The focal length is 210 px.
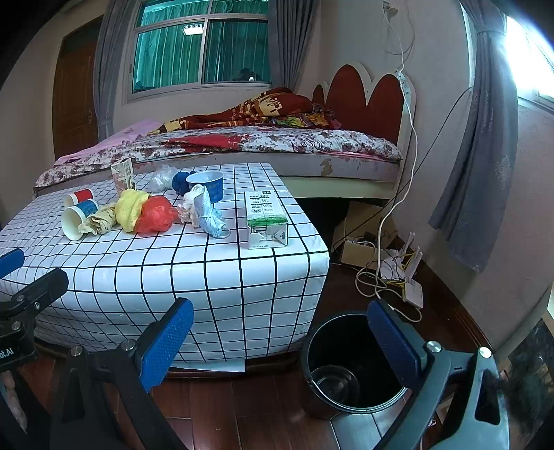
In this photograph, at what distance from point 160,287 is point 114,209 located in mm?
233

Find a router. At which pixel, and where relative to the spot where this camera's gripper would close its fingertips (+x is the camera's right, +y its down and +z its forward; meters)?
(412, 291), offset (0.561, 0.187, 0.620)

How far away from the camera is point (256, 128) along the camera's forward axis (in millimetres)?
1127

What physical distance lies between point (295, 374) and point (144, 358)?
0.577 meters

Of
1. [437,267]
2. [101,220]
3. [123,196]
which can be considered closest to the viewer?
[101,220]

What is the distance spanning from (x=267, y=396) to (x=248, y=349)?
0.216m

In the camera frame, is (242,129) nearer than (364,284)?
No

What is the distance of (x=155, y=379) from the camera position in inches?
2.32

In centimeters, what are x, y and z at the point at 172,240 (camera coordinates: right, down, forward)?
(-16.3, 0.3, 29.8)

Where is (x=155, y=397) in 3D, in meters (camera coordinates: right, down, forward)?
(-0.340, 0.438, 0.385)

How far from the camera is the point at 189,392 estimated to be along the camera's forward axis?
1.411 ft

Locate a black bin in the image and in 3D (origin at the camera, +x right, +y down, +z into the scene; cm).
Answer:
[346,367], at (19.6, 37.5, 51.3)

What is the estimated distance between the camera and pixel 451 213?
1.869 feet

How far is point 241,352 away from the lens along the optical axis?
0.384 meters

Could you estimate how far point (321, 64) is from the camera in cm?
160.7

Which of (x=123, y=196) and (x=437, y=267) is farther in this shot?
(x=437, y=267)

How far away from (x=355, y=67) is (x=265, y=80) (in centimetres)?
111.0

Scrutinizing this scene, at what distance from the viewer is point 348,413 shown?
24.8 cm

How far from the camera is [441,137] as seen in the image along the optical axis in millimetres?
662
